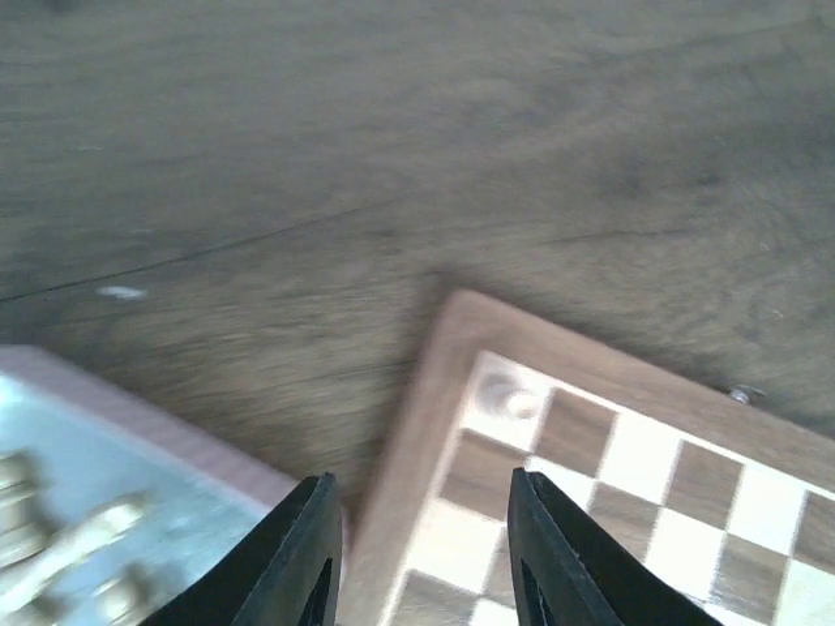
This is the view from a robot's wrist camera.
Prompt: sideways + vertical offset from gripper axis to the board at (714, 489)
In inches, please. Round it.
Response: right 5 inches / down 3 inches

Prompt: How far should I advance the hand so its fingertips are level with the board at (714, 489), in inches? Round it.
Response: 4 inches

